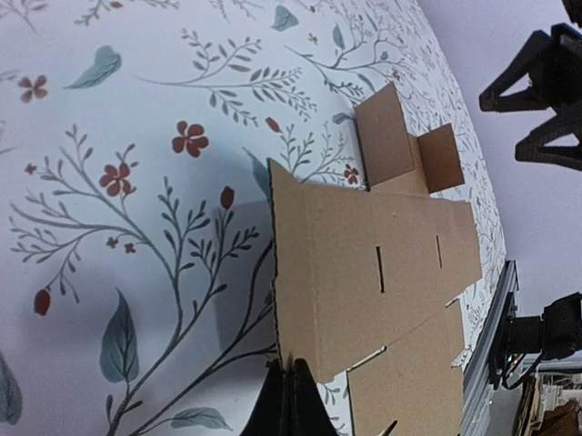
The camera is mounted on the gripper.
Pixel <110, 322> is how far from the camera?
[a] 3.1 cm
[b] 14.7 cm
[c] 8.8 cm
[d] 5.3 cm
[c]
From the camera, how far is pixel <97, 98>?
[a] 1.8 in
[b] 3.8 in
[b]
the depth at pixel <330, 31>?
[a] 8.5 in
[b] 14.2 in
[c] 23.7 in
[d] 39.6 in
[a]
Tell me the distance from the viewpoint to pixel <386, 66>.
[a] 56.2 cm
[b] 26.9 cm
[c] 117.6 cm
[b]
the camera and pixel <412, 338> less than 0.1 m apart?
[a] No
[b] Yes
[a]
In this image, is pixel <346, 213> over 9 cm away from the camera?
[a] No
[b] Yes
[b]
